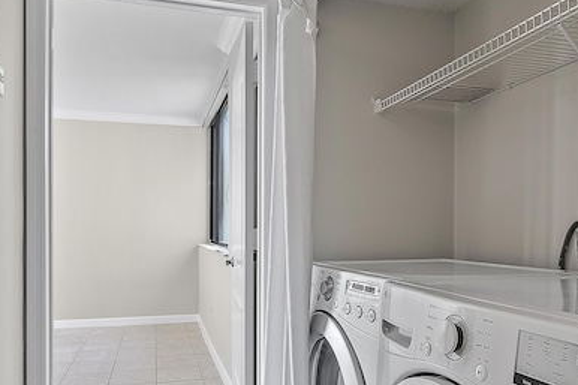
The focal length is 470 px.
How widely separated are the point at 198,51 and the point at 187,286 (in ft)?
9.52

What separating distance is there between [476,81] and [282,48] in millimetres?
711

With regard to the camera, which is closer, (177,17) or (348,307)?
(348,307)

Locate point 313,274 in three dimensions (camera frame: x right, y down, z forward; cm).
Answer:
(8, 28, 155)

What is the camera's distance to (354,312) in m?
1.22

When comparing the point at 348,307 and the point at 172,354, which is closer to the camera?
the point at 348,307

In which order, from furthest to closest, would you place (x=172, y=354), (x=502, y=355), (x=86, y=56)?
1. (x=172, y=354)
2. (x=86, y=56)
3. (x=502, y=355)

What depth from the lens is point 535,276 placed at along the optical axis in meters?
1.29

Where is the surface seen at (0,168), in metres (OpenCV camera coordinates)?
(-0.87, -0.07, 1.41)

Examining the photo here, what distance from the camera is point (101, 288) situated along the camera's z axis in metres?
4.93

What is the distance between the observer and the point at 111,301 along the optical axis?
16.2ft

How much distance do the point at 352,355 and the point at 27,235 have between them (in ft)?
3.94

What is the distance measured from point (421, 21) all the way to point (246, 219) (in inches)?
44.8

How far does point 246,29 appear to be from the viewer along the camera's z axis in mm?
2156

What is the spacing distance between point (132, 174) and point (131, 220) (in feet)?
1.66

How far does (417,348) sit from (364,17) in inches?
59.9

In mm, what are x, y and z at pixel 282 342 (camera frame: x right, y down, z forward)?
(-24, 514, 1578)

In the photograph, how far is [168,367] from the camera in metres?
3.53

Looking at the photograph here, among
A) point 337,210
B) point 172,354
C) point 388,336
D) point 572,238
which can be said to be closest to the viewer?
point 388,336

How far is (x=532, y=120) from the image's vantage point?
5.59 ft

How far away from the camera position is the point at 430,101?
2046 millimetres

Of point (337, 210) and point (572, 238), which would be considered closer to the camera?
point (572, 238)

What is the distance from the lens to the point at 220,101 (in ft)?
13.8
